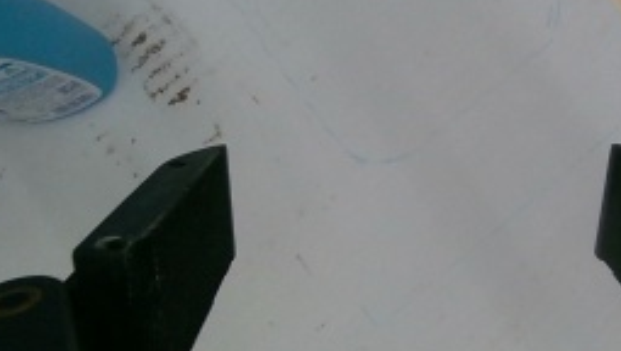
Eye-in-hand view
Measured from the camera, pixel <315, 64> is 34 cm away.
Pixel <546, 152> sits 33 cm from the camera.
Relative to the camera, pixel <468, 59> sits at a depth of 33 cm.
The estimated depth of pixel <554, 191> from the camera is 32 cm.
The distance separating pixel <519, 227> and pixel <546, 152> is roughly 5 cm.
By my estimate, pixel <327, 147> is 33 cm from the camera.
By my estimate, pixel <519, 227> is 33 cm from the camera.
The direct distance between pixel <468, 59> and pixel <315, 64> works out to 10 cm.
